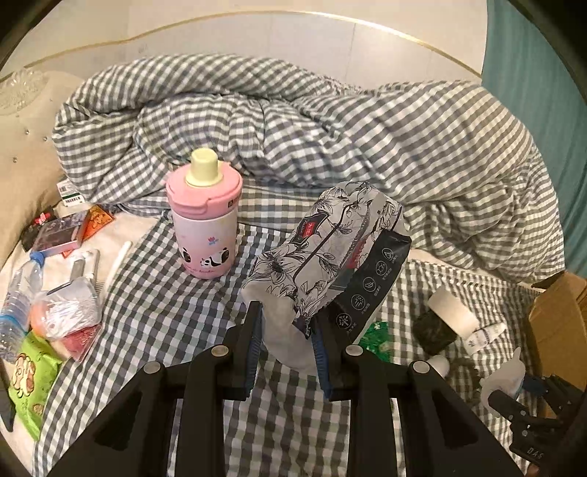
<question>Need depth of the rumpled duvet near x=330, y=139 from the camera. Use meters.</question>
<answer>0.265</answer>
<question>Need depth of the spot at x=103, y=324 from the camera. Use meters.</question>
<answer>0.205</answer>
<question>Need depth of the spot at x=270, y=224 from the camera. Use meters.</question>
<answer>0.338</answer>
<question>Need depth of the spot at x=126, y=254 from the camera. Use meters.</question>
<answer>0.290</answer>
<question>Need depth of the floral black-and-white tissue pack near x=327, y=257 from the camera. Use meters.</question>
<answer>0.115</answer>
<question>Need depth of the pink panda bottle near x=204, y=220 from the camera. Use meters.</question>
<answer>0.219</answer>
